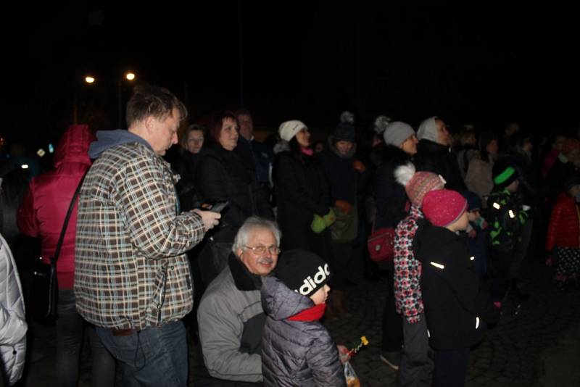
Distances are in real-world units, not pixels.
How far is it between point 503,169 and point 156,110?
4237mm

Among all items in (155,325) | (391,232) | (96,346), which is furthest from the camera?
(391,232)

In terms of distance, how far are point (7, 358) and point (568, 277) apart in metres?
6.53

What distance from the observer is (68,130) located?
11.4 ft

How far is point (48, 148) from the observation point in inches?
563

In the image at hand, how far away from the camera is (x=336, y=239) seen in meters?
5.88

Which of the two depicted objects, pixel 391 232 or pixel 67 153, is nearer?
pixel 67 153

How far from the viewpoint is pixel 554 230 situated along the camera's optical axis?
6.52 metres

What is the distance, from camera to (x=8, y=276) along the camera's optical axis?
2.25 meters

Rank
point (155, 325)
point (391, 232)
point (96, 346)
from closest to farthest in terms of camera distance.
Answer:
point (155, 325)
point (96, 346)
point (391, 232)

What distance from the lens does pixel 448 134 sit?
520cm

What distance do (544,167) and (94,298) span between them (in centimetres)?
819

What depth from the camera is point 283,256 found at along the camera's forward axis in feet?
9.97

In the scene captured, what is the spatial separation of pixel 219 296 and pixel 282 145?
158 inches

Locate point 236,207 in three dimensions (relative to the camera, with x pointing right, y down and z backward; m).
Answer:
(-0.48, 0.13, -4.53)

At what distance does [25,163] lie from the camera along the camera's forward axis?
8.50m

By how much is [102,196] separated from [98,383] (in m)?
1.50

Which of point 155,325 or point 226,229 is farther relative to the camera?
point 226,229

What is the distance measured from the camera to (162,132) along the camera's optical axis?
2574 millimetres

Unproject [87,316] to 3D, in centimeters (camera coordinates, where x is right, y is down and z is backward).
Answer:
(-101, 61, -250)

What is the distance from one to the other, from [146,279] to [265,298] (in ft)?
1.98

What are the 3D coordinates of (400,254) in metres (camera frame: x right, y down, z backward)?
(0.81, 0.45, -3.70)

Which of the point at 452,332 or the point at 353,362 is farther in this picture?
the point at 353,362
